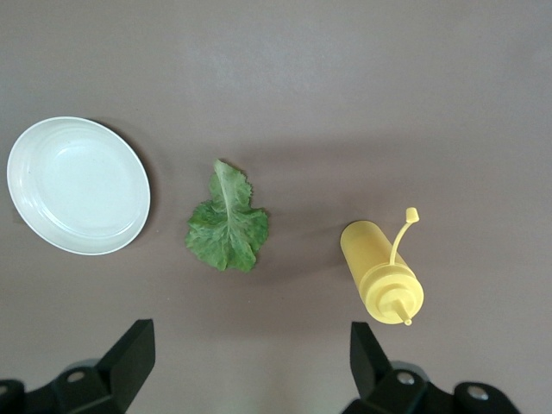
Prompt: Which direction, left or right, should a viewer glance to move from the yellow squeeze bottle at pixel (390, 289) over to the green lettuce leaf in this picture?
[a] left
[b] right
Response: a

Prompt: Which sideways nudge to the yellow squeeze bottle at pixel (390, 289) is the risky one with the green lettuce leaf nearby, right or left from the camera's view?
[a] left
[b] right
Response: a

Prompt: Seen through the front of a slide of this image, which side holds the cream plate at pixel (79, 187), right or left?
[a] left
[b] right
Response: a

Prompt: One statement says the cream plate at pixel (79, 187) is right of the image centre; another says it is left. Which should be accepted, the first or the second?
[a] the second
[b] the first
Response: a

